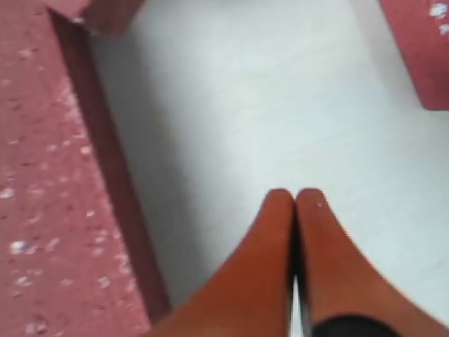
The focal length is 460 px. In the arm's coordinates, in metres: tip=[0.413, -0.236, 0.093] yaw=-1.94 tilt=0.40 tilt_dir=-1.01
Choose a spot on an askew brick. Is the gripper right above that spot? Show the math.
Askew brick: at (78, 282)
Spot straight below the gripper: (240, 161)
Gap right in the image ≈ -0.062 m
Gap up in the image ≈ -0.030 m
Image right, in the arm's axes = (cos(yaw), sin(yaw)) = (cos(-1.94), sin(-1.94)) = (-0.361, -0.933)
Image up, in the arm's axes = (-sin(yaw), cos(yaw)) = (0.933, -0.361)
Move = gap right × image right + gap up × image up = -0.062 × (-0.361, -0.933) + (-0.030) × (0.933, -0.361) = (-0.006, 0.069) m
New position = tip + move = (0.413, -0.236) + (-0.006, 0.069) = (0.407, -0.167) m
Length of the move = √((-0.006)² + 0.069²) = 0.069 m
Lined up (within 0.02 m)? 0.069 ≥ 0.02, so no
